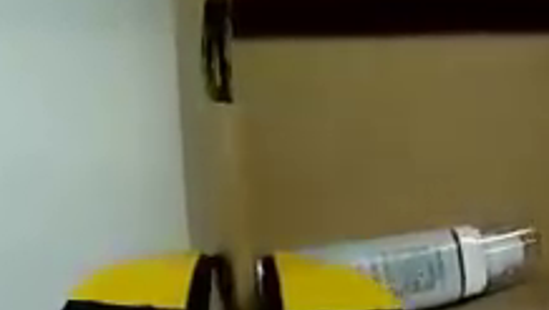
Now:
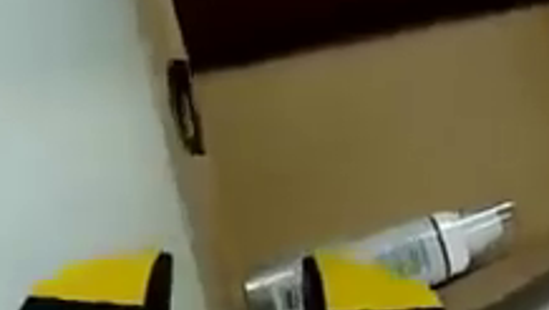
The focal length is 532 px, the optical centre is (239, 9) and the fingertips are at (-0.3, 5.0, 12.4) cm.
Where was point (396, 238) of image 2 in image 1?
[416, 245]
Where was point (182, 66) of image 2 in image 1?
[222, 4]
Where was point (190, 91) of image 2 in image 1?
[226, 35]
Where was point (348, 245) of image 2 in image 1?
[365, 244]
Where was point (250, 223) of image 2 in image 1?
[265, 204]
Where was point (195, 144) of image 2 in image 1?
[221, 93]
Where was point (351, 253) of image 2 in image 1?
[355, 253]
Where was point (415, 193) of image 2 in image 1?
[443, 200]
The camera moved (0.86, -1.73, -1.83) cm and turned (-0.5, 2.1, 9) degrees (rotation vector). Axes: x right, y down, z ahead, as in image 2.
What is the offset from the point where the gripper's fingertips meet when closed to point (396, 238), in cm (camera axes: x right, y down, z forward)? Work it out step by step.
Same point in image 1: (416, 245)
Lens distortion: too large to triangulate
Depth by eye ~ 18.2 cm
Right of the camera ~ 5.9 cm
Down from the camera ~ 8.6 cm
Offset = (right, down, depth) - fingertips = (5.9, 8.6, 18.2) - (-0.3, 5.0, 12.4) = (6.2, 3.6, 5.8) cm
Between the fingers? no
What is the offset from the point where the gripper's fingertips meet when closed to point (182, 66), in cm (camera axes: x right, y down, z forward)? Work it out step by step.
Same point in image 1: (222, 4)
Lens distortion: small
Corrected for the turn = (222, 4) rotated by (0.5, -2.1, -9) degrees = (202, 4)
Parallax in y = 4 - 66 = -62 px
Pixels from centre = 4 - 9 = -5 px
Depth = (focal length * move down - pixels from centre * move ahead) / parallax = (532 * (-1.73) - (-5) * (-1.83)) / (-62) = (-920.36 - 9.15) / (-62) = -929.51 / (-62) = 15.0 cm
Right of the camera = (x - centre x) * depth / focal length = (182 - 239) * 15.0 / 532 = -1.6 cm
Down from the camera = (y - centre y) * depth / focal length = (66 - 9) * 15.0 / 532 = 1.6 cm
Offset = (right, down, depth) - fingertips = (-1.6, 1.6, 15.0) - (-0.3, 5.0, 12.4) = (-1.3, -3.4, 2.6) cm
Between the fingers? no
